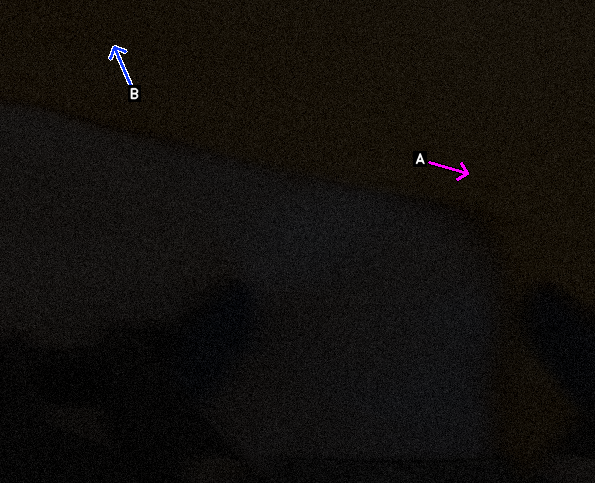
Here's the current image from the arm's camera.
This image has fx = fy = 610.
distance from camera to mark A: 17.3 cm.
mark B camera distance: 19.0 cm.
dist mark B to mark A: 12.3 cm.
